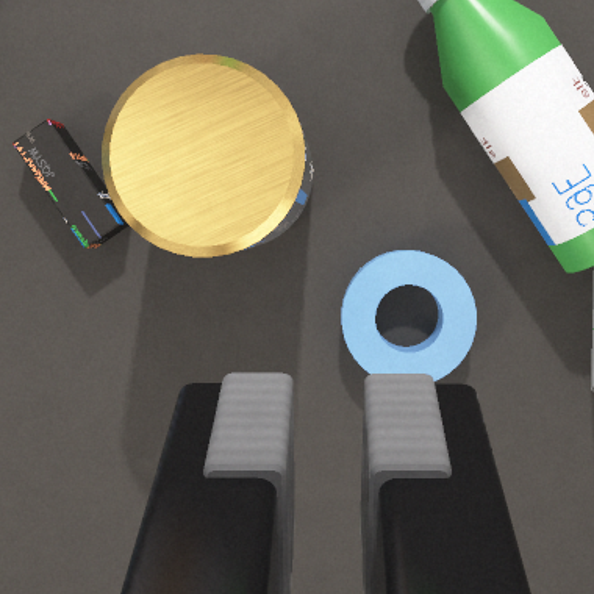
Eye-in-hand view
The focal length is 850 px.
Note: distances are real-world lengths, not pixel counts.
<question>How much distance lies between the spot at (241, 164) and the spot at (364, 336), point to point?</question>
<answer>127 mm</answer>
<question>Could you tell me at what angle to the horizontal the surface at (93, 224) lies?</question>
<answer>0°</answer>
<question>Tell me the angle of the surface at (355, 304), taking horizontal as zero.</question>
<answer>0°</answer>
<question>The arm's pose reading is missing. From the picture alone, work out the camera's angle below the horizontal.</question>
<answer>84°</answer>
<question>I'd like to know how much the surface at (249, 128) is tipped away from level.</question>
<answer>0°</answer>
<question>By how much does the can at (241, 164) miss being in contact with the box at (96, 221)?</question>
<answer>20 mm</answer>
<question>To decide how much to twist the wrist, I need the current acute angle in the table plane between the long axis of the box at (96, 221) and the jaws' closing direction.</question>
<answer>55°</answer>
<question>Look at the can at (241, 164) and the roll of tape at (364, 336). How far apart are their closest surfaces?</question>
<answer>39 mm</answer>
